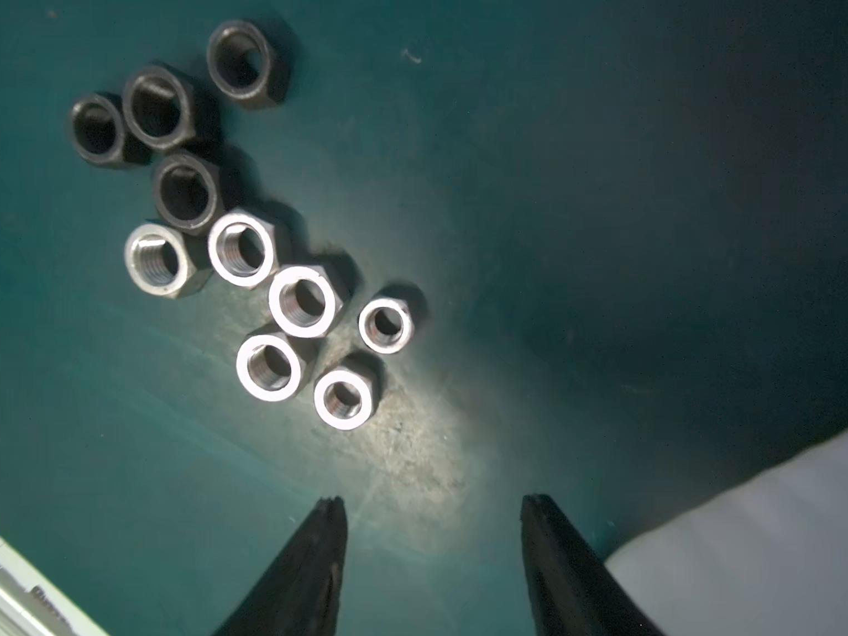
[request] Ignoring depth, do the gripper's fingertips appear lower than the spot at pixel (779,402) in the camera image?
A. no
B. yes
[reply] B. yes
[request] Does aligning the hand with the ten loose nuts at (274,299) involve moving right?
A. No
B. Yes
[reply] A. No
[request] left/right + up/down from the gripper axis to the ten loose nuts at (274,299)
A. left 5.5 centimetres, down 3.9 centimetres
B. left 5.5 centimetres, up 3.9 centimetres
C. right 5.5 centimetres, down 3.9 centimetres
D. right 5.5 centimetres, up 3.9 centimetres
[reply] B. left 5.5 centimetres, up 3.9 centimetres
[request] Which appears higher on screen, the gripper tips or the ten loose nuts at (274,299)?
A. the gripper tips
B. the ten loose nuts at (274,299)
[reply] B. the ten loose nuts at (274,299)
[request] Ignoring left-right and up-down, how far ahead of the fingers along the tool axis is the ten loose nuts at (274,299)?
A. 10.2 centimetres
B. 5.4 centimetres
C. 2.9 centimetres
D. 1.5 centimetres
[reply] B. 5.4 centimetres
